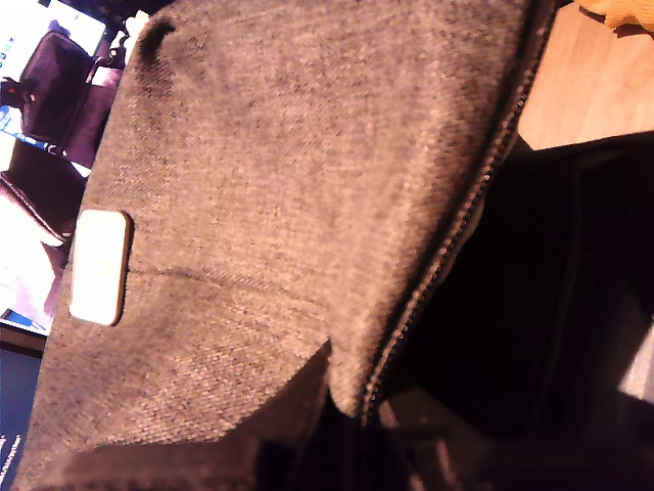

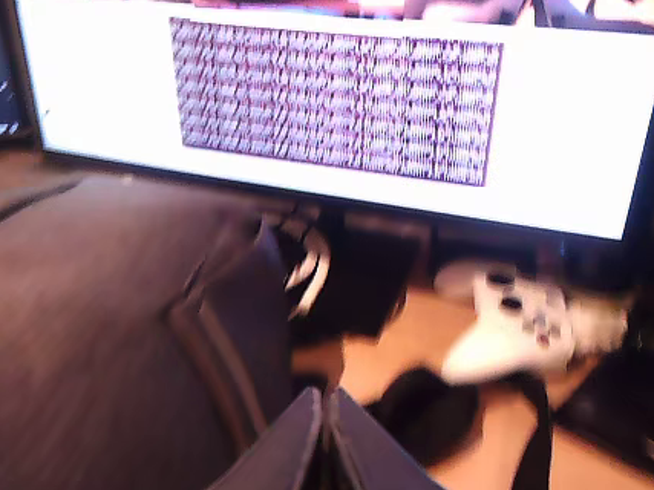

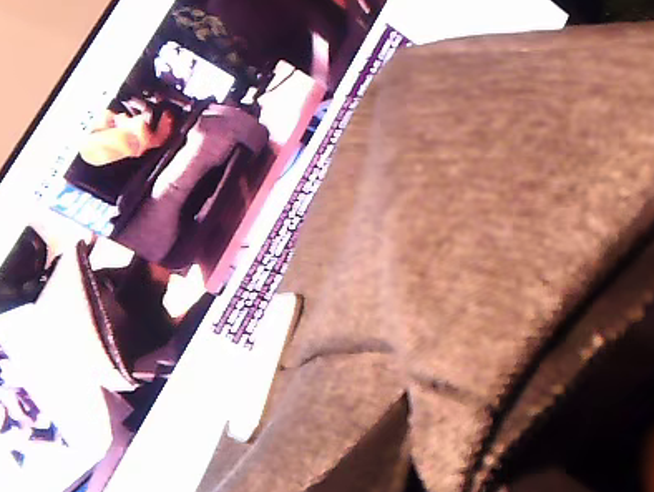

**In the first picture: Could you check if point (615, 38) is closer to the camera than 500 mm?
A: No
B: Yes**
B

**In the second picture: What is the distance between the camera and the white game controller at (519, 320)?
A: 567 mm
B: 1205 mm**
A

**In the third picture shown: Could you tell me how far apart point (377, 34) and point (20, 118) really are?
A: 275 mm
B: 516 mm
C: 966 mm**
A

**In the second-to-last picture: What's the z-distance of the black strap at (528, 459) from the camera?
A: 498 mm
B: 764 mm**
A

